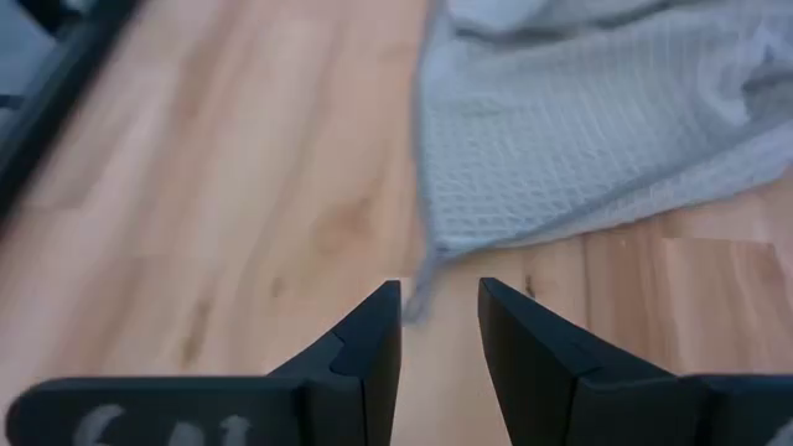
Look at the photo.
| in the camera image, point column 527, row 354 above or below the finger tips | below |
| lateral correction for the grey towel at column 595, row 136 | right |
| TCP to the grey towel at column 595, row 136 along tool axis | 11.3 cm |
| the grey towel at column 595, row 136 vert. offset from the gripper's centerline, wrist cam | 2.9 cm up |
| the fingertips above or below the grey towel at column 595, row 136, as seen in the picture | below |
